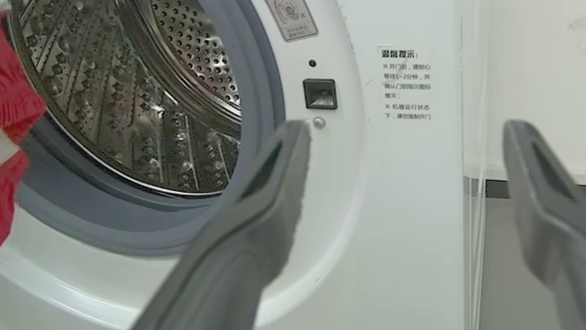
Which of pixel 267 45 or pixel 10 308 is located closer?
pixel 267 45

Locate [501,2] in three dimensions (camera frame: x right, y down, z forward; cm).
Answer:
(35.5, -28.0, 77.7)

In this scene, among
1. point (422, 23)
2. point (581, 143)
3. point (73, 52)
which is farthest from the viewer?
point (581, 143)

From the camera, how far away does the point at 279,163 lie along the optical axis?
10.0 cm

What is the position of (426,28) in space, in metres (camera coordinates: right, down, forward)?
(0.075, -0.079, 0.270)

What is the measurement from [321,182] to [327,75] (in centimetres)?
8.8

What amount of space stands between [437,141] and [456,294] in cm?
13.1

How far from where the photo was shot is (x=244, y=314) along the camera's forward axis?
0.080 m

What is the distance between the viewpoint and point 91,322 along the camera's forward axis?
556 mm

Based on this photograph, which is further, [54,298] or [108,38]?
[108,38]

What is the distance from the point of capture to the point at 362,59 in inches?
11.62

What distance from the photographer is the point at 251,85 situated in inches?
13.98

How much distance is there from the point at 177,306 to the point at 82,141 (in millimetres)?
561

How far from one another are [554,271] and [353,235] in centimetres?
29.3

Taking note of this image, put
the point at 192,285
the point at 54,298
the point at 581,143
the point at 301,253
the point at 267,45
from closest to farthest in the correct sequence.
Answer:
the point at 192,285, the point at 267,45, the point at 301,253, the point at 54,298, the point at 581,143

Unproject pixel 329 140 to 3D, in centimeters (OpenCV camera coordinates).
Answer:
(2.6, -1.8, 35.9)

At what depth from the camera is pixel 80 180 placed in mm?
560

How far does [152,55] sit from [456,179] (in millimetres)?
606

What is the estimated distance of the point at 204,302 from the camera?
0.247 feet

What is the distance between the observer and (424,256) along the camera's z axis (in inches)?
14.07

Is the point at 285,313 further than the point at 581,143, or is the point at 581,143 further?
the point at 581,143

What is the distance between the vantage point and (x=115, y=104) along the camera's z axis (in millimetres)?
741

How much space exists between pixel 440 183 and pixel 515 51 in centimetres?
61.0
